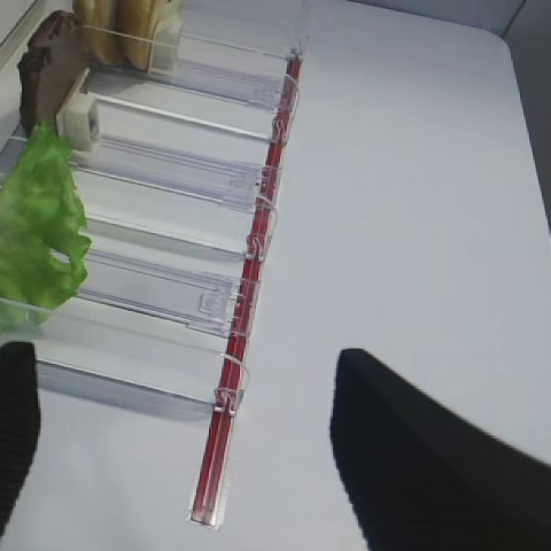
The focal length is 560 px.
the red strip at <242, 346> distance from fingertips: 0.20 meters
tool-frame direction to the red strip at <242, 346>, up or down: down
